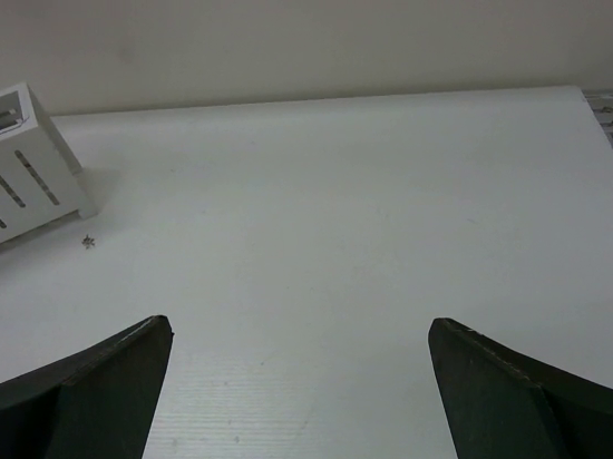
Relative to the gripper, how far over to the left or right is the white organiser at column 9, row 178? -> 0.305 m left
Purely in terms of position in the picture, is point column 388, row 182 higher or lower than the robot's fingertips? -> higher
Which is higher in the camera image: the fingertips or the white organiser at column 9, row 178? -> the white organiser at column 9, row 178
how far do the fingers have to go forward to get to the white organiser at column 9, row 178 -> roughly 0.285 m
